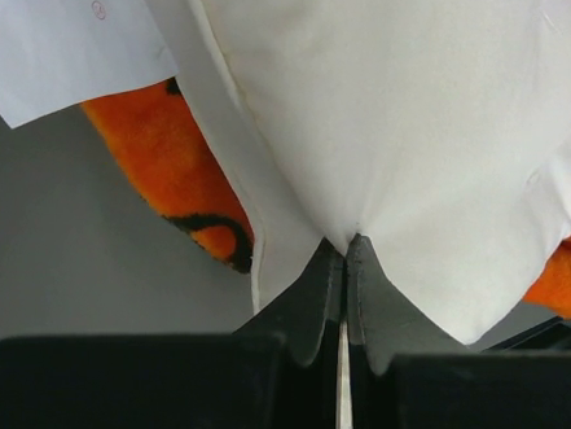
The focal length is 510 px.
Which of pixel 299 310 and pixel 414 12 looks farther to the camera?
pixel 414 12

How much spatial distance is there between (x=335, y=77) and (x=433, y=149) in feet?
0.166

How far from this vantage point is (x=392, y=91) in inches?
6.16

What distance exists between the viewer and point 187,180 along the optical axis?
0.180 meters

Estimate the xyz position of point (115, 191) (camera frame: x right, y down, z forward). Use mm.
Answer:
(-72, -11, 222)

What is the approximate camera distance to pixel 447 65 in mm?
165

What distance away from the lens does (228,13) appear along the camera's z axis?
130mm

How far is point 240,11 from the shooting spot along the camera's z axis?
130 millimetres

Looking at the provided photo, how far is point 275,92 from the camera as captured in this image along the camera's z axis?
137 mm

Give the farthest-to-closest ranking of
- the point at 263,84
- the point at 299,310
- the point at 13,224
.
the point at 13,224 → the point at 263,84 → the point at 299,310

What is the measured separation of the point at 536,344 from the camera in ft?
1.401

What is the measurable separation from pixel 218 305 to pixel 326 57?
0.163 metres

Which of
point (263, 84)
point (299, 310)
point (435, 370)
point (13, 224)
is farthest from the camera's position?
point (13, 224)

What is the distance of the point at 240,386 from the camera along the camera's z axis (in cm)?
3.2

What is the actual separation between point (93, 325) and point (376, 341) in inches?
7.77

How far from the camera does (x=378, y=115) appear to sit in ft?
0.509

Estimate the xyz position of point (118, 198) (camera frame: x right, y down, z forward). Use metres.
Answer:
(-0.072, -0.007, 0.225)

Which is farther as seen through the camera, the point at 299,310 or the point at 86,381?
the point at 299,310

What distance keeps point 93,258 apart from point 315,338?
0.177m

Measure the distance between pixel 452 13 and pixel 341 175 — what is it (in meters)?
0.070

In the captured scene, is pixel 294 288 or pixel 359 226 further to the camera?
pixel 359 226

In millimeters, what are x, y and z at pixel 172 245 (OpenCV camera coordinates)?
(-53, 14, 244)

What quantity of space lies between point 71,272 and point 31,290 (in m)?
0.017
